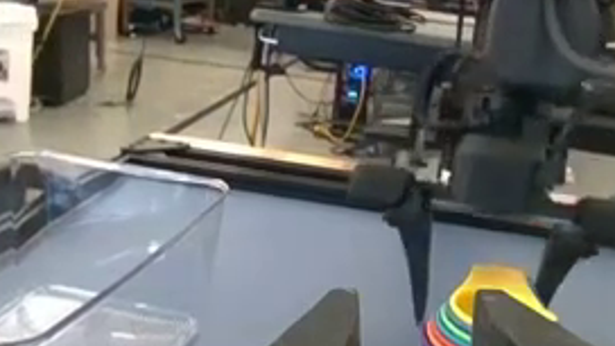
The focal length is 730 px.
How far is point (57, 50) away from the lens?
15.350 ft

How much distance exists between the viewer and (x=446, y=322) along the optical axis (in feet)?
1.353

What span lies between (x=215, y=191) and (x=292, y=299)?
0.419 feet

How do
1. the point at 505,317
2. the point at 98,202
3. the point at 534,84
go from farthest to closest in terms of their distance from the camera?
the point at 98,202, the point at 534,84, the point at 505,317

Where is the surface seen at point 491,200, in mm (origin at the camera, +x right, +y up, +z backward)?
(108, -16, -423)

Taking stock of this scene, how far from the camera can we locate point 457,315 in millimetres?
410

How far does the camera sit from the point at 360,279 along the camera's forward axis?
2.050 ft

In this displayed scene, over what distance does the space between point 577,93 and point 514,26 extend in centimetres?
5.4

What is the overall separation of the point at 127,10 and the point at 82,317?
5689mm

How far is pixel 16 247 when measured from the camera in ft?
1.888

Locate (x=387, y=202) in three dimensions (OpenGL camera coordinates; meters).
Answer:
(0.053, -0.019, -0.477)

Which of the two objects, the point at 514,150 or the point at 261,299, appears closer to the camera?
the point at 514,150

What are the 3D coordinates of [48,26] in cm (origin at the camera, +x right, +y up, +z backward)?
(-159.3, 90.8, -466.0)

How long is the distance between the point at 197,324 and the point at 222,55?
5.420 m

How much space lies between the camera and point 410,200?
0.481 m

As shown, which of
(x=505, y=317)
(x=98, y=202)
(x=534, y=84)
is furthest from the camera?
(x=98, y=202)

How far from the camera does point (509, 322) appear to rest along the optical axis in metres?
0.090

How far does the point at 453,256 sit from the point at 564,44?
1.097 ft

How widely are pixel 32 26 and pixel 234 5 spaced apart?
5.889ft

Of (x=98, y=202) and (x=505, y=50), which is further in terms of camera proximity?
(x=98, y=202)

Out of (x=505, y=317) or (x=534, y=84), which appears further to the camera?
(x=534, y=84)

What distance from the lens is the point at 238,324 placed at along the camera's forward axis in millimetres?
530

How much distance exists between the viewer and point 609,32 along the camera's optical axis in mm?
431
